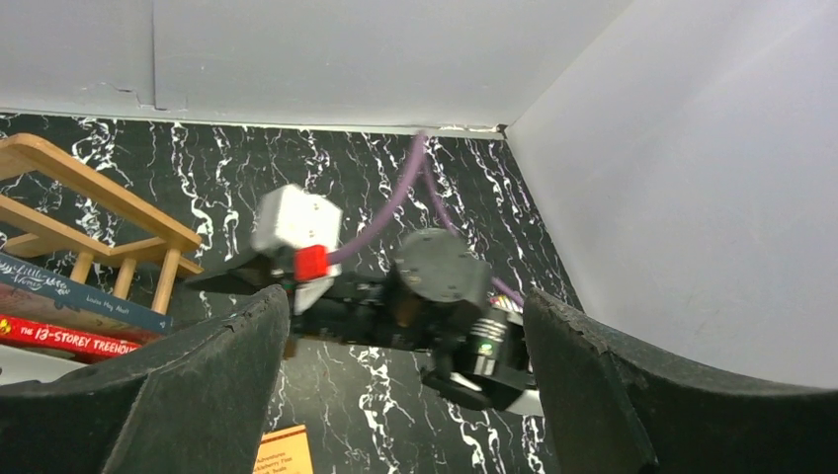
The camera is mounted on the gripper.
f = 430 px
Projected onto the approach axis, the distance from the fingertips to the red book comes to 6.7 centimeters.
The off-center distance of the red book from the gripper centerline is 28.8 centimeters left.
